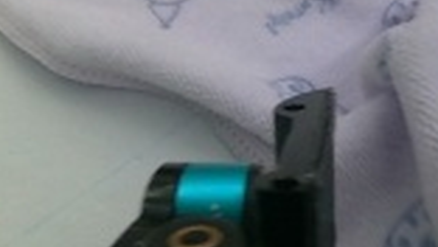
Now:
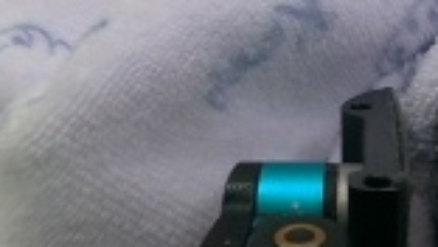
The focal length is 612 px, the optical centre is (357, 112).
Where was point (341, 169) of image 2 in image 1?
on the gripper
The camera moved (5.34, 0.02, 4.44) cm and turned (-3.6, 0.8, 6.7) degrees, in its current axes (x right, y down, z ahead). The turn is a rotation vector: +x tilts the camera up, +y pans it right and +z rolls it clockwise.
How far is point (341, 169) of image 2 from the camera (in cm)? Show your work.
In image 1: it moves with the camera, so can't triangulate
Depth by eye ~ 8.9 cm
